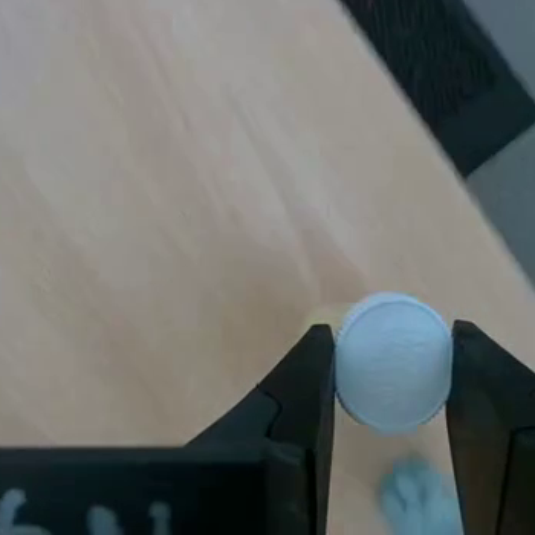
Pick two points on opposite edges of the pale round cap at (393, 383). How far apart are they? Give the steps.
Actual span ≈ 2.8 cm
Edges: (393, 294), (393, 433)
Span in pixels = 433 − 294 = 139 px
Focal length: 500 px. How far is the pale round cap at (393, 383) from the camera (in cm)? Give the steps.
Depth = focal length × actual span / span in pixels = 500 × 2.8 / 139 = 10.1 cm
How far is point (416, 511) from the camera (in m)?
0.17
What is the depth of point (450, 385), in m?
0.08
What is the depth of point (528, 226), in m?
1.00
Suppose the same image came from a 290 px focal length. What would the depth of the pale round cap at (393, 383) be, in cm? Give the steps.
Depth = focal length × actual span / span in pixels = 290 × 2.8 / 139 = 5.8 cm
